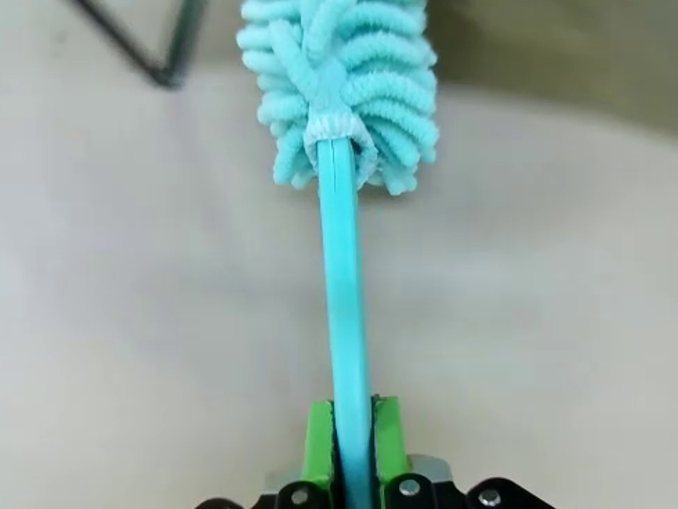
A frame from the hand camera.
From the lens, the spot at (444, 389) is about 22 cm away.
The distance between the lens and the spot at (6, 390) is 23 cm.
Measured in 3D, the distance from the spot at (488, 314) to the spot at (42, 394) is 23 cm.
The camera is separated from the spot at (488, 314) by 22 cm.
